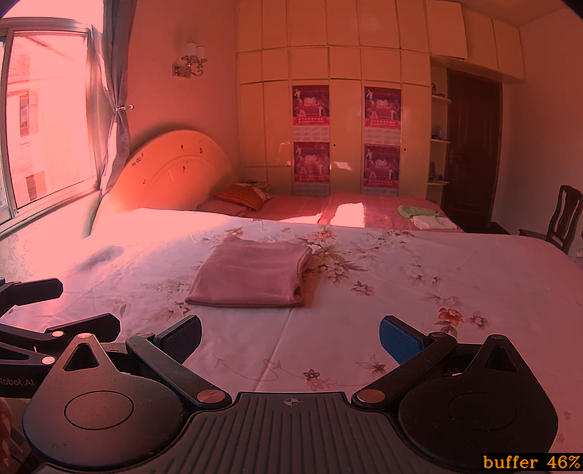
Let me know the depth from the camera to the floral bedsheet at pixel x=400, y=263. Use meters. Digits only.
0.68
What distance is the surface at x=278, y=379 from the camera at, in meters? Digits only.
0.37
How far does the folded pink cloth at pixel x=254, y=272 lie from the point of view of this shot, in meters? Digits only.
0.61
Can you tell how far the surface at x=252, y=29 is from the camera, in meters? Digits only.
2.20
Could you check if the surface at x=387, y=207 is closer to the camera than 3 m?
Yes.
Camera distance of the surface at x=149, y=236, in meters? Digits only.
0.87
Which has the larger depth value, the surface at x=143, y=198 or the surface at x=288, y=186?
surface at x=288, y=186
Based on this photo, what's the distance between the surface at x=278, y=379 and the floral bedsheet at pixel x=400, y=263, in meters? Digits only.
0.46
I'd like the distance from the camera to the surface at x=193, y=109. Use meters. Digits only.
1.89
